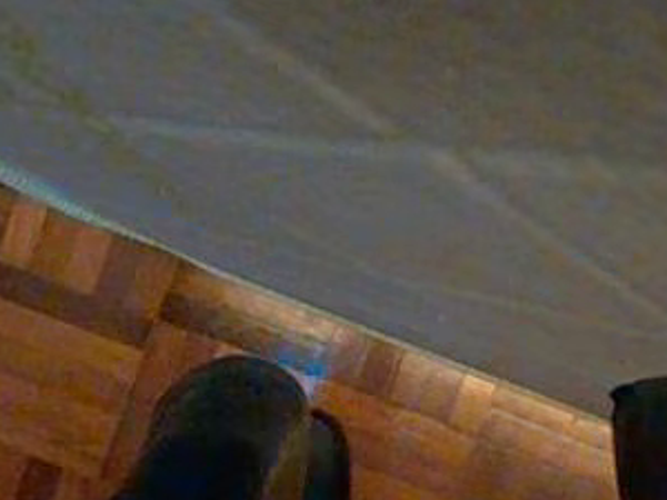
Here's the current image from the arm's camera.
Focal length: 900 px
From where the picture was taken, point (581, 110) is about 12.9 cm away.
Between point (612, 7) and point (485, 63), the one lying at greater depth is point (485, 63).
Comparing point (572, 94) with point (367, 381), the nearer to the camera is point (572, 94).
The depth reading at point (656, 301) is 21.8 cm.
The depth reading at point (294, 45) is 14.7 cm.
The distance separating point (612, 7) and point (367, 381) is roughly 57.7 cm.
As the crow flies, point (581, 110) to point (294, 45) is 4.6 cm.
